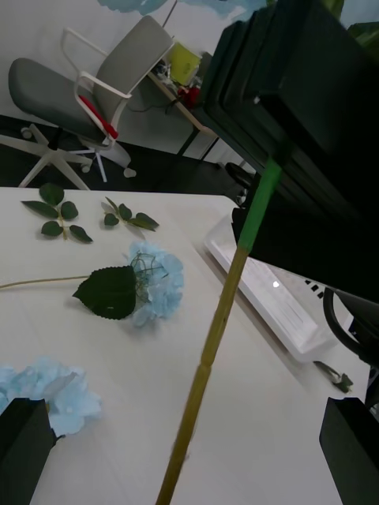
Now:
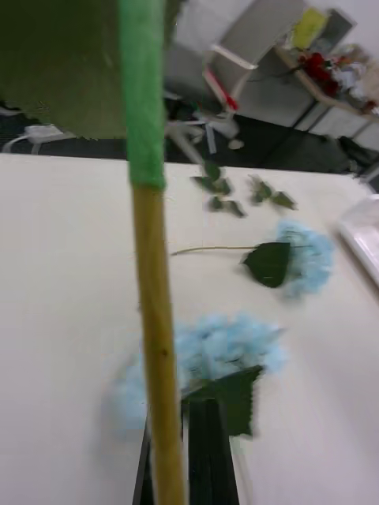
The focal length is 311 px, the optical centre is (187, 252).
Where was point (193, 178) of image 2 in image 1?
[28, 203]
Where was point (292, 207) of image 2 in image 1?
[153, 228]
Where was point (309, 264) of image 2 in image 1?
[155, 288]
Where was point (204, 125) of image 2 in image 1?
[93, 154]
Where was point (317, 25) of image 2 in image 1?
[193, 64]
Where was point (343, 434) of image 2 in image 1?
[200, 476]
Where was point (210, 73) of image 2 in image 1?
[86, 101]
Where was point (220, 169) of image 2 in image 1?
[65, 192]
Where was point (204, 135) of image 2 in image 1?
[92, 164]
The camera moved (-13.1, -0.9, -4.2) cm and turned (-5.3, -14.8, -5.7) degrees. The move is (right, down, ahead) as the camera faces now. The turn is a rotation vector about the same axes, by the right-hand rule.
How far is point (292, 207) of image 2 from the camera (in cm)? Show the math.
Match in image 1: (153, 228)
Lens distortion: small
With the camera's turn undone = (153, 228) rotated by (5.3, 14.8, 5.7) degrees = (238, 199)
Parallax in x = 238 - 292 = -54 px
Pixels from centre = 238 - 187 = 51 px
Depth = (focal length · move right - pixels from centre · move ahead) / parallax = (311 · (-13.1) - 51 · (-4.2)) / (-54) = (-4074.1 - (-214.2)) / (-54) = -3859.9 / (-54) = 71.5 cm
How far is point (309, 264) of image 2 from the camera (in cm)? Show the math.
Match in image 1: (155, 288)
Lens distortion: small
With the camera's turn undone = (155, 288) rotated by (5.3, 14.8, 5.7) degrees = (234, 260)
Parallax in x = 234 - 309 = -75 px
Pixels from centre = 234 - 187 = 47 px
Depth = (focal length · move right - pixels from centre · move ahead) / parallax = (311 · (-13.1) - 47 · (-4.2)) / (-75) = (-4074.1 - (-197.4)) / (-75) = -3876.7 / (-75) = 51.7 cm
